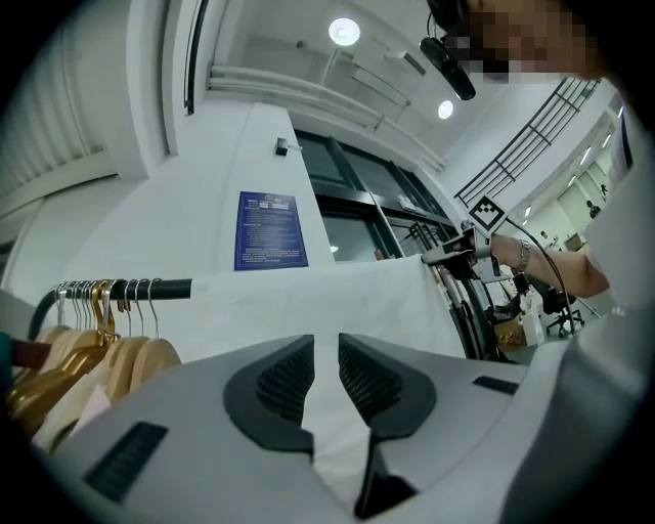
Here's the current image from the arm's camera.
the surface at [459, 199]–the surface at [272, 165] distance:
5.16 m
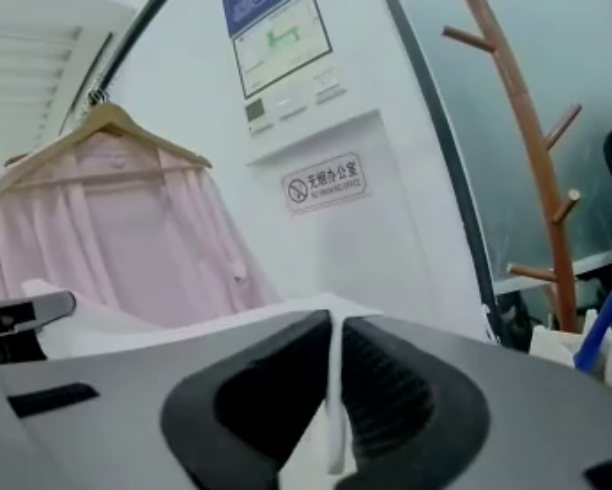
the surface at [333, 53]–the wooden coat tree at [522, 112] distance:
0.43 m
